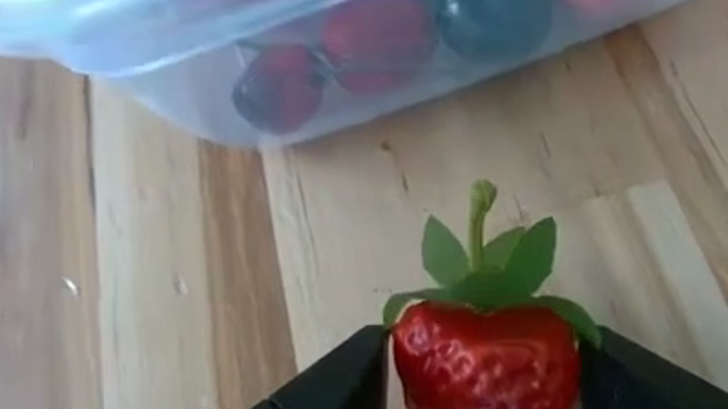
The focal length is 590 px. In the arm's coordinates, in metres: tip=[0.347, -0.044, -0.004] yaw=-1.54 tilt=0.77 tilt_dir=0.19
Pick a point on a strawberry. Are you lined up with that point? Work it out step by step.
Strawberry: at (484, 382)
Where the gripper would land, going straight down: (495, 357)
Gap right in the image ≈ -0.001 m
Gap up in the image ≈ -0.007 m
Image right, in the arm's axes = (cos(yaw), sin(yaw)) = (cos(-1.54), sin(-1.54)) = (0.031, -1.000)
Image up, in the arm's axes = (-sin(yaw), cos(yaw)) = (1.000, 0.031)
Move = gap right · image right + gap up · image up = -0.001 · (0.031, -1.000) + (-0.007) · (1.000, 0.031) = (-0.007, 0.001) m
New position = tip + move = (0.347, -0.044) + (-0.007, 0.001) = (0.340, -0.043) m
Length of the move = √((-0.007)² + 0.001²) = 0.007 m
Lined up (within 0.02 m)? 0.007 < 0.02, so yes
